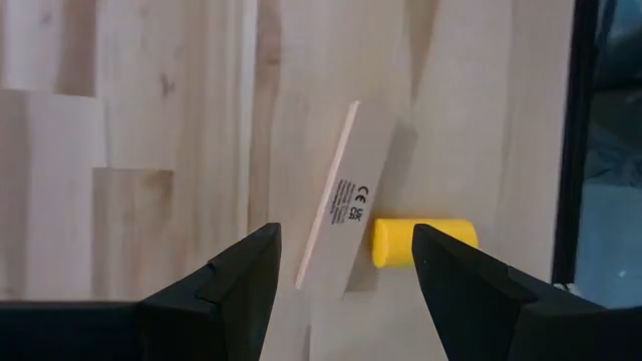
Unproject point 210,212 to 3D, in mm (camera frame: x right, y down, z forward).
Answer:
(-69, 17, 197)

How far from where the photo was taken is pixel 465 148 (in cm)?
22.8

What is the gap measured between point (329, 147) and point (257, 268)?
142 millimetres

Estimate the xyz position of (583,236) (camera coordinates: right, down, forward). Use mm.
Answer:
(203, 41, 251)

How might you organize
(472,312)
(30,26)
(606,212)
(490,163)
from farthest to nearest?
(606,212)
(490,163)
(30,26)
(472,312)

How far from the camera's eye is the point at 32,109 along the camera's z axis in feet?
0.578

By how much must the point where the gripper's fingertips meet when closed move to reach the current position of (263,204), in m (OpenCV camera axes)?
(-0.047, -0.006, 0.093)

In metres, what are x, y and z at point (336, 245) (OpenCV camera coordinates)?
(0.009, 0.040, 0.213)

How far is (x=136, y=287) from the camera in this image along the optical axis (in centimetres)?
19.1

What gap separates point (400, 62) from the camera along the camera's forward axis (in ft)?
0.708

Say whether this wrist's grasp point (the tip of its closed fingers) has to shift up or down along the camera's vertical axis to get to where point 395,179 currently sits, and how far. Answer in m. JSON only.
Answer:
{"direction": "up", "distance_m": 0.021}

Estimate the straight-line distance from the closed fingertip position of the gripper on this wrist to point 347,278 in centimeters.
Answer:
11.5

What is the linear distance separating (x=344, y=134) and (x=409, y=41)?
78 millimetres

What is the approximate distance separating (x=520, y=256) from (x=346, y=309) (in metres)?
0.137

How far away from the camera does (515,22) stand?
0.230m

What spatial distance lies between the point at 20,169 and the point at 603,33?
39.9cm

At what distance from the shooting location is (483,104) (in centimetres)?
22.9

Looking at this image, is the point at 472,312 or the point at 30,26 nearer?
the point at 472,312

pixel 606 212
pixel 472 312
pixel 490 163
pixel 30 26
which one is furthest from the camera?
pixel 606 212

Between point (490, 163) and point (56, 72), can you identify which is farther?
point (490, 163)

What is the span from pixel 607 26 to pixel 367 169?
21.9cm

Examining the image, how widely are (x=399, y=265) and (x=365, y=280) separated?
0.094 feet

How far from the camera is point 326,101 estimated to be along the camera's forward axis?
20.7cm

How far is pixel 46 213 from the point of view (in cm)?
18.0

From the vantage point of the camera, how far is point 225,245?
7.87 inches

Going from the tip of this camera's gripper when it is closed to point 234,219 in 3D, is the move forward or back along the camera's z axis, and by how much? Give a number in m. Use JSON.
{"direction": "forward", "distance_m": 0.090}

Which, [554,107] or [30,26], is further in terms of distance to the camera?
[554,107]
